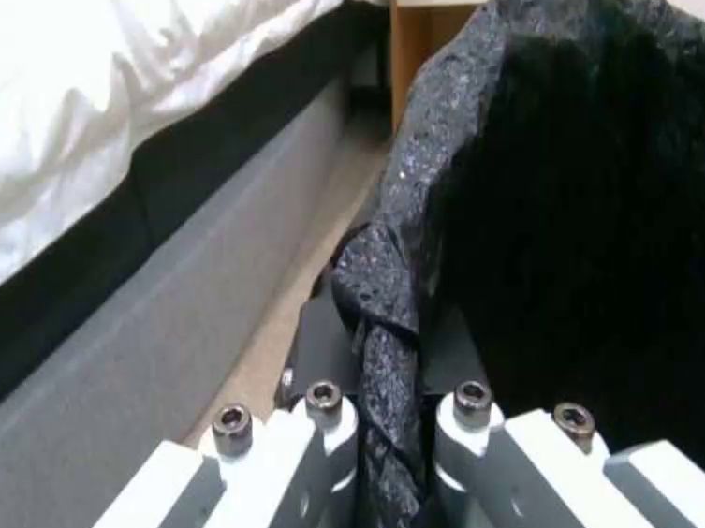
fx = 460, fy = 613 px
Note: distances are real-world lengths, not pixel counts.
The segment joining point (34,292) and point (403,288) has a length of four hundred twenty-three millimetres.
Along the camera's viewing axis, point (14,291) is three hundred eighty-four millimetres out.
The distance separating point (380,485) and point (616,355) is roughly one hundred seventy millimetres.
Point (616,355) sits two hundred fifteen millimetres from the camera.
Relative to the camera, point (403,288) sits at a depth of one hundred five millimetres.
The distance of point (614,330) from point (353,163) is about nine hundred eighty-three millimetres.
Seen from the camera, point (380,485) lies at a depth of ninety-one millimetres.
